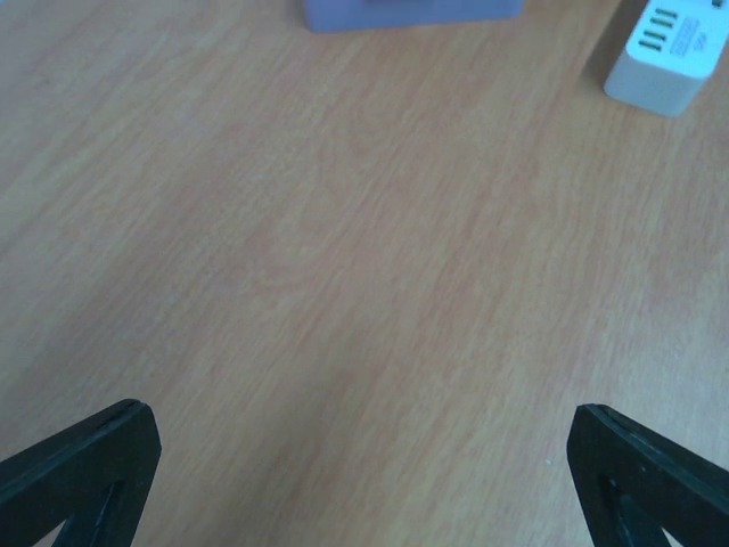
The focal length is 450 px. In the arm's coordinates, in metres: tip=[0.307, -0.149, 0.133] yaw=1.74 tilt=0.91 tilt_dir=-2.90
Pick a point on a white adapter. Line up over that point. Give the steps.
White adapter: pixel (672, 51)
Going straight down, the gripper lands at: (387, 460)
Error right in the picture: about 0.171 m
Error up in the picture: about 0.219 m
Picture right, in the arm's axes = (cos(yaw), sin(yaw)) = (cos(1.74), sin(1.74)) = (-0.168, 0.986)
Picture up, in the arm's axes = (-sin(yaw), cos(yaw)) = (-0.986, -0.168)
Move = error right * picture right + error up * picture up = 0.171 * (-0.168, 0.986) + 0.219 * (-0.986, -0.168) = (-0.245, 0.132) m
New position = tip + move = (0.307, -0.149) + (-0.245, 0.132) = (0.062, -0.017) m
Length of the move = sqrt((-0.245)^2 + 0.132^2) = 0.278 m
Lined up before the move (within 0.02 m)? 0.278 >= 0.02, so no
